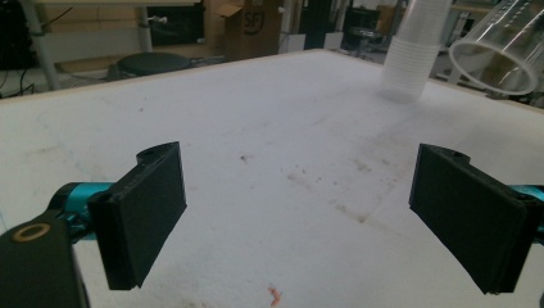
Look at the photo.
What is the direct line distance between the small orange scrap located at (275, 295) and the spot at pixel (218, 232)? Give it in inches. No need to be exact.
2 in
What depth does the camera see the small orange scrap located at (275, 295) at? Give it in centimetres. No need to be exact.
16 cm
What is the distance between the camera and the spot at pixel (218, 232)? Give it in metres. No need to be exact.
0.19 m
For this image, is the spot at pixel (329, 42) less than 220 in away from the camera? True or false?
true
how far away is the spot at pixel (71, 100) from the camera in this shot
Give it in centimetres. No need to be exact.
34 cm
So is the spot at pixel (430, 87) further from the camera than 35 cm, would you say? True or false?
true
